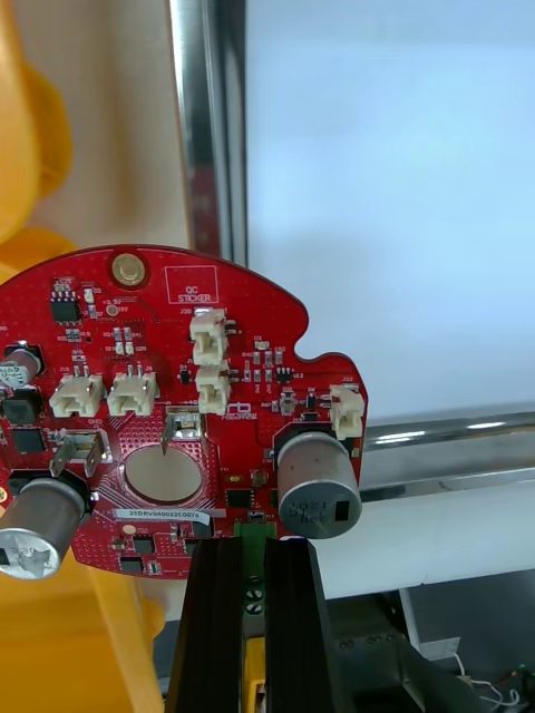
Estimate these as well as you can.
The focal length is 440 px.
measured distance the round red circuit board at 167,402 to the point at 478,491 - 27.3cm
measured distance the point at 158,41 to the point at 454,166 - 13.2cm
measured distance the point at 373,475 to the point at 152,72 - 21.7cm
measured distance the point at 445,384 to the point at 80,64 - 23.1cm
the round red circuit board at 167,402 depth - 10.6cm
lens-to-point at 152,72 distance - 16.4cm
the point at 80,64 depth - 16.0cm
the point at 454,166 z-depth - 19.2cm
